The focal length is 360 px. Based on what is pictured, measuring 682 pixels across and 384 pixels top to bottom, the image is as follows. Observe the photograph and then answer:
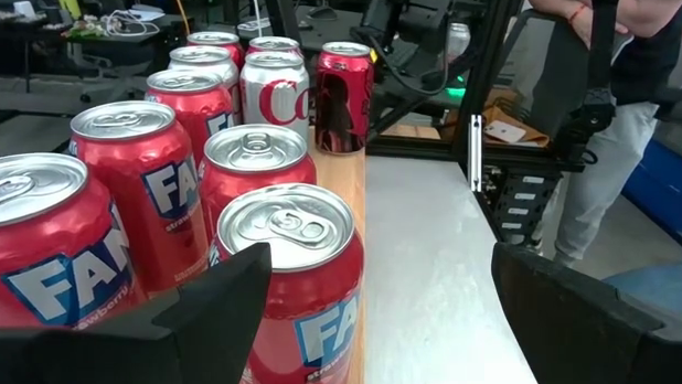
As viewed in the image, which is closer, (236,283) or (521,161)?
(236,283)

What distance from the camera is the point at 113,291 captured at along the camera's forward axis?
0.172 meters

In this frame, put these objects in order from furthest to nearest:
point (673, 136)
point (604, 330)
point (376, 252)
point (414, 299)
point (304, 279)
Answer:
point (673, 136), point (376, 252), point (414, 299), point (304, 279), point (604, 330)

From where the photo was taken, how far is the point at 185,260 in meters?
0.252

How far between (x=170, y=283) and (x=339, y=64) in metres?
0.266

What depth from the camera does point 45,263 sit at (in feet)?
0.465

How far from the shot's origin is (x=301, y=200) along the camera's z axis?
0.500 ft

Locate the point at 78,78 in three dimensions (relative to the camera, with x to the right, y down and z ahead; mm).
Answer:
(-2561, -1105, 3503)

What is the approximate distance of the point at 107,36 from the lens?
1910 mm

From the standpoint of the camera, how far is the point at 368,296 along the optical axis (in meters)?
0.460

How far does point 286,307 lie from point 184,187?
13.5 cm

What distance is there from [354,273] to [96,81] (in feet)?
13.882

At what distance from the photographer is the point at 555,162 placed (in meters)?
0.780

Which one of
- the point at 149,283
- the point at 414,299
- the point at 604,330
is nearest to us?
the point at 604,330

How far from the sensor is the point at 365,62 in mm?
388

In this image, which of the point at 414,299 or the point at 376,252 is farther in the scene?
the point at 376,252

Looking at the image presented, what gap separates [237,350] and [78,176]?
0.125 meters

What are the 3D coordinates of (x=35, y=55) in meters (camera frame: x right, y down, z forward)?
(-2.853, -1.274, 3.363)

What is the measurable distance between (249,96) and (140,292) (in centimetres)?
19.7

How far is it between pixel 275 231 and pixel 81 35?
234.6 centimetres

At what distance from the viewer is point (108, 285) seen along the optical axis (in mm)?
168

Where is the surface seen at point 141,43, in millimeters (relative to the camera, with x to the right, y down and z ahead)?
(-1103, -822, 1984)

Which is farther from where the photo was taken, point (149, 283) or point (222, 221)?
point (149, 283)
